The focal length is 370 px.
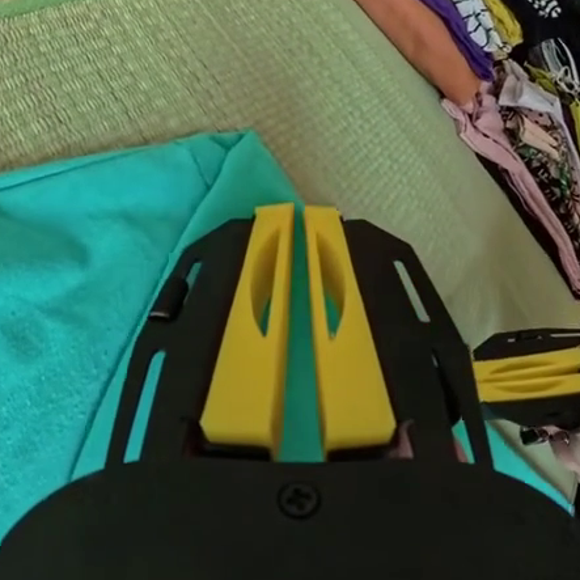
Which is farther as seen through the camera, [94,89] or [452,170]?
[452,170]

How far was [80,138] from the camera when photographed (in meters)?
0.20

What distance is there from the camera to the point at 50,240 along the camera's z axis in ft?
0.55

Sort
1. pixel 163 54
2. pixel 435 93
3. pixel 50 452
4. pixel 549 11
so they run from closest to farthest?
1. pixel 50 452
2. pixel 163 54
3. pixel 549 11
4. pixel 435 93

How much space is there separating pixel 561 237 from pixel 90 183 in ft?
2.75

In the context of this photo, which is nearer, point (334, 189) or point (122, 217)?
point (122, 217)

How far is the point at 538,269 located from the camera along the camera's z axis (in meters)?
0.63

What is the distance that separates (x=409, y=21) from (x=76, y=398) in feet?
2.12

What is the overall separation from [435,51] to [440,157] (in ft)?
0.64

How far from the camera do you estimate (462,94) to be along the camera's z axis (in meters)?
0.52

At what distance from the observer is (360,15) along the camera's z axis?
18.62 inches

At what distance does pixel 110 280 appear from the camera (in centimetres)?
19.1

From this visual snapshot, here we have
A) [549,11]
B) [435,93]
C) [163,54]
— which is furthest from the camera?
[435,93]

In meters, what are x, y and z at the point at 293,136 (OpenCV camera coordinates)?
(0.003, -0.140, 0.318)

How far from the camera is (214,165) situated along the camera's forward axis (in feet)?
0.80

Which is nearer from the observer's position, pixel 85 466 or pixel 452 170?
pixel 85 466

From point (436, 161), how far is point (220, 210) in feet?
1.21

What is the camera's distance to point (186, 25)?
0.27 m

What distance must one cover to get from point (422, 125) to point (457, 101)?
140 mm

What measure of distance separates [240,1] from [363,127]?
202 mm

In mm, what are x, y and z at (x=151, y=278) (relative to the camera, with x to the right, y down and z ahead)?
(-81, -5, 208)

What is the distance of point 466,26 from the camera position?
0.44 metres

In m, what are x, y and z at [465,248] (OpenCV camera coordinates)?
(0.237, -0.050, 0.462)
